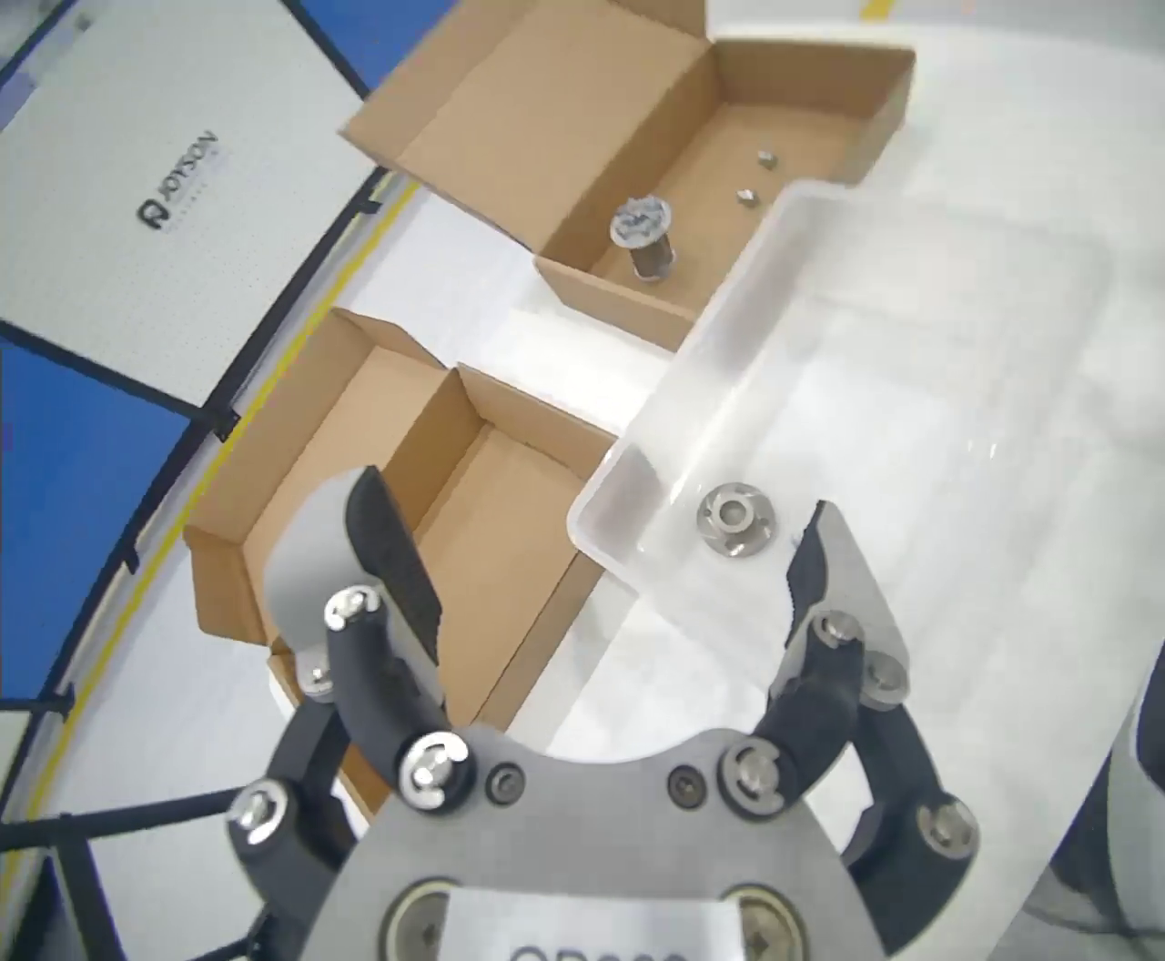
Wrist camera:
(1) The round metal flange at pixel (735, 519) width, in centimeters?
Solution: approx. 5.5 centimeters
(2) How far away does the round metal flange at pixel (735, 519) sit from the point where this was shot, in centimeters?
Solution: approx. 31.3 centimeters
